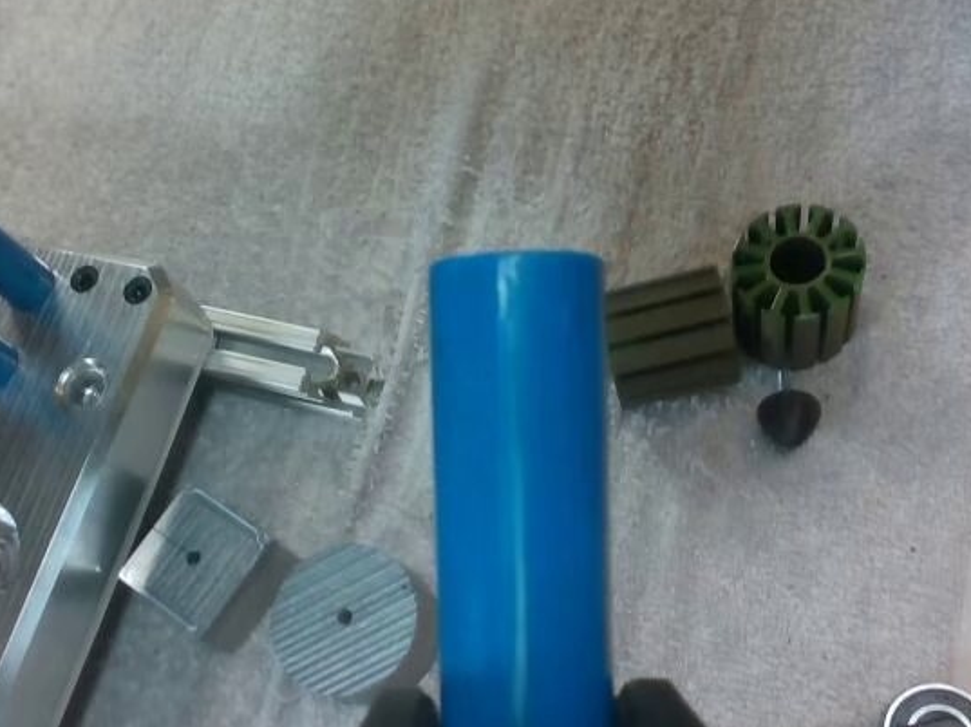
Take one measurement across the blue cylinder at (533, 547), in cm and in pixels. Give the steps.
Physical span ≈ 1.5 cm
Edges: (436, 550), (606, 546)
Span in the image = √((606 − 436)² + (550 − 546)²) = 170 px
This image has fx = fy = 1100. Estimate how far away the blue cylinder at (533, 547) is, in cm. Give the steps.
Distance = focal length × physical span ÷ span in the image = 1100 × 1.5 ÷ 170 = 9.7 cm
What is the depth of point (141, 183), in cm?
46.4
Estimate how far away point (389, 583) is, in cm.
35.0
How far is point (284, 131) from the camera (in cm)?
45.6
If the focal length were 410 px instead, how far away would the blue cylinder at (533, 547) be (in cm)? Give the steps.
Distance = focal length × physical span ÷ span in the image = 410 × 1.5 ÷ 170 = 3.6 cm
